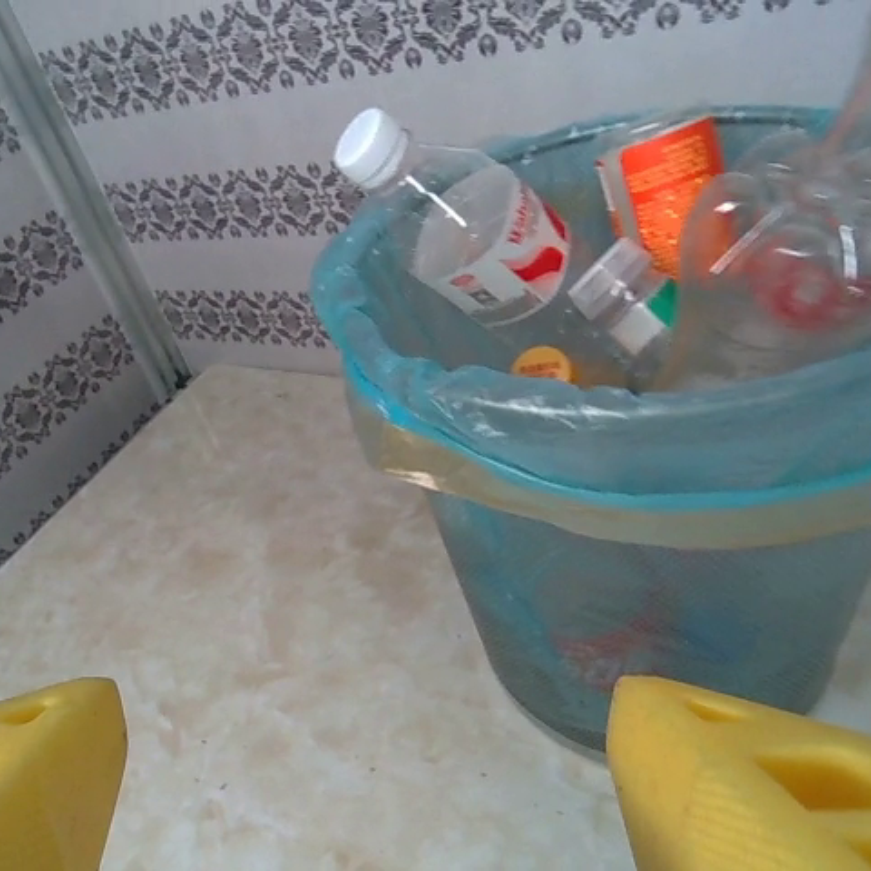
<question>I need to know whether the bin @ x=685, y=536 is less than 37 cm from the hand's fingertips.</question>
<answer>Yes.</answer>
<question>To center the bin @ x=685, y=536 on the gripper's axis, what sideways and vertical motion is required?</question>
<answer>Right by 10.8 cm / down by 5.9 cm.</answer>
